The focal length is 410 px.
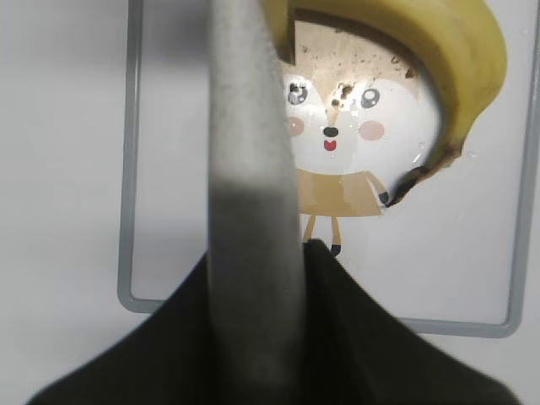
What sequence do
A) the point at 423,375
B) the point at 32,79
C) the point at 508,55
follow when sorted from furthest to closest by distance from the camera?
the point at 32,79 → the point at 508,55 → the point at 423,375

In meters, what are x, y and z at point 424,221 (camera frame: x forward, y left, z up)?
(0.226, -0.084, -0.019)

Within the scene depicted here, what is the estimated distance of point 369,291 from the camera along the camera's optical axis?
0.758 ft

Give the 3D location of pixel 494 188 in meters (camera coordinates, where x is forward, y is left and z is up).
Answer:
(0.223, -0.119, -0.001)

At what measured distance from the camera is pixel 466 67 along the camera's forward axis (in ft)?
0.635

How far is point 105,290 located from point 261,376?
0.606ft

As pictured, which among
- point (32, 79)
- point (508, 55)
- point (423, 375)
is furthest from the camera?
point (32, 79)

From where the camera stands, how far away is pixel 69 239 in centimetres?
24.3

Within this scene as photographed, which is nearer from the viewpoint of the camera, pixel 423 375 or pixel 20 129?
pixel 423 375

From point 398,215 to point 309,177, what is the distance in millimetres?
53

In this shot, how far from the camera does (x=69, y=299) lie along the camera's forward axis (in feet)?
0.809

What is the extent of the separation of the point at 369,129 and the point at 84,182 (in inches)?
6.44

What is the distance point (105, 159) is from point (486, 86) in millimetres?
204

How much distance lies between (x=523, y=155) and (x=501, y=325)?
93 millimetres

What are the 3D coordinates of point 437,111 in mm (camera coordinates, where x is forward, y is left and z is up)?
(221, -88, 40)

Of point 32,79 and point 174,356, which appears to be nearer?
point 174,356

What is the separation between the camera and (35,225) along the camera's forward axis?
0.244 m

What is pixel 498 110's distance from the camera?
21.9 centimetres

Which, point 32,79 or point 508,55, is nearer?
point 508,55

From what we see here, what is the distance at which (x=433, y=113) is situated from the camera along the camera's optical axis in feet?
0.725

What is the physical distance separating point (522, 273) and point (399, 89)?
121 mm

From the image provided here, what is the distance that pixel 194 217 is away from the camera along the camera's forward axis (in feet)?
0.766

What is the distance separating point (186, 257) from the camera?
9.27 inches
